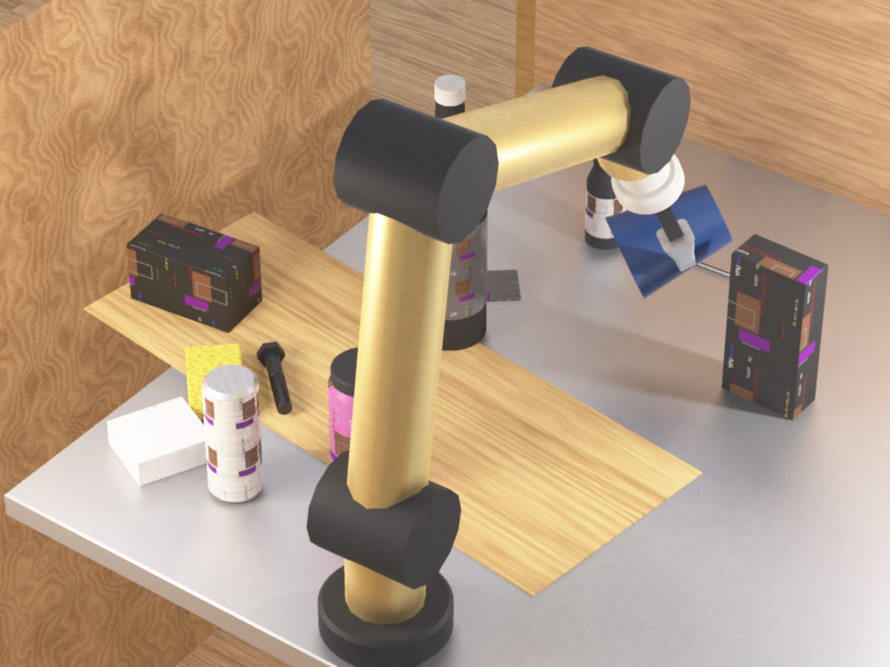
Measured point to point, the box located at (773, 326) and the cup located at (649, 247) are 0.15 m apart.
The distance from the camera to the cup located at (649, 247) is 2.85 m.
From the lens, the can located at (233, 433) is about 2.71 m away.
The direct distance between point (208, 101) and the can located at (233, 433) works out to 0.69 m.
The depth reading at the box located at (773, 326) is 2.82 m.
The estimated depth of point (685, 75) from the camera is 3.22 m.
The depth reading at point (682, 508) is 2.76 m.
